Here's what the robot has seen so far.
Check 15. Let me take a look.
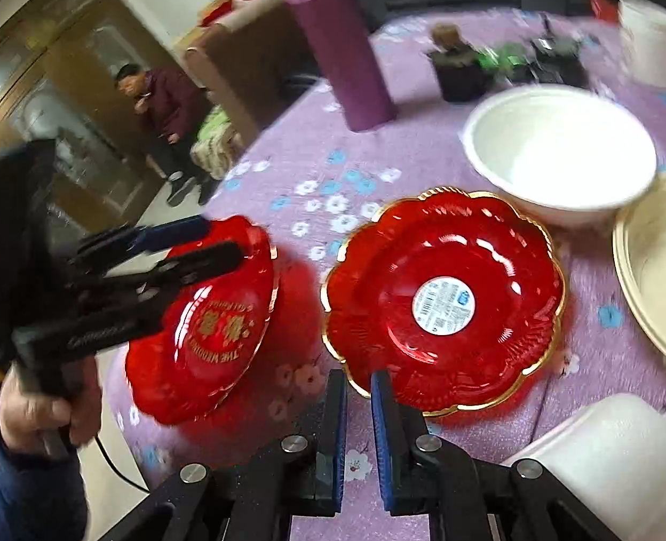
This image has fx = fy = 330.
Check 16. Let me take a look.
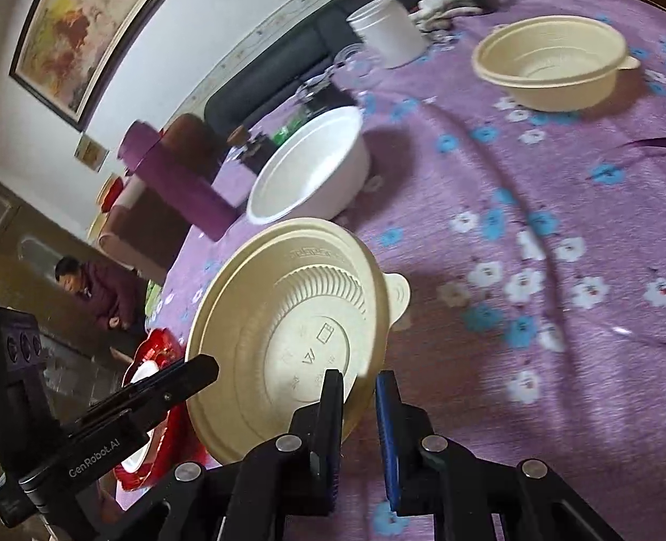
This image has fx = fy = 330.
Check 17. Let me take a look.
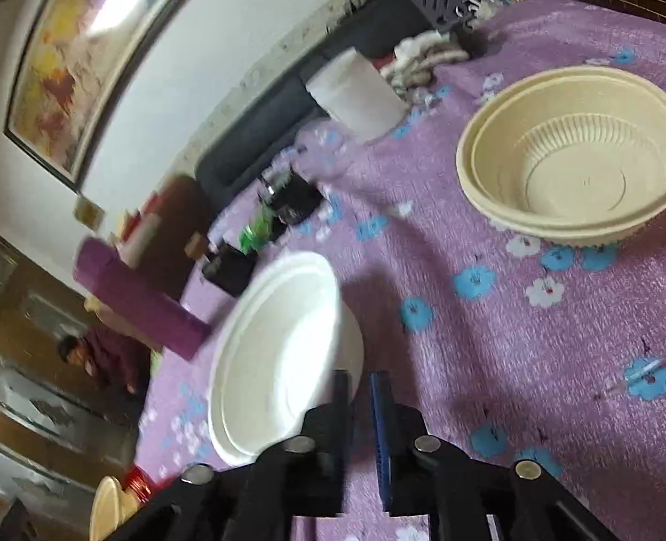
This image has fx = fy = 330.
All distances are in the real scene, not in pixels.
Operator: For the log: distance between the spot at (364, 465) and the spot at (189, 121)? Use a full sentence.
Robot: The direct distance between the spot at (364, 465) and the spot at (189, 121) works out to 76.7 inches.
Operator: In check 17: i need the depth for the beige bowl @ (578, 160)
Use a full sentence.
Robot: Seen from the camera, the beige bowl @ (578, 160) lies at a depth of 6.6 inches.
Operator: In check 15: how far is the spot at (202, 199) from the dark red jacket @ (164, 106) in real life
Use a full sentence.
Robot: A string stretched from the dark red jacket @ (164, 106) to the spot at (202, 199) would measure 28.4 inches.
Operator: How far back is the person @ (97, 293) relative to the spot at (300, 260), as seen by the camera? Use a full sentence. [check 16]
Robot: The additional distance from the camera to the person @ (97, 293), beyond the spot at (300, 260), is 60.4 inches.
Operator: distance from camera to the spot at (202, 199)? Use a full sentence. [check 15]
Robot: From the lens, the spot at (202, 199) is about 83.6 inches away.
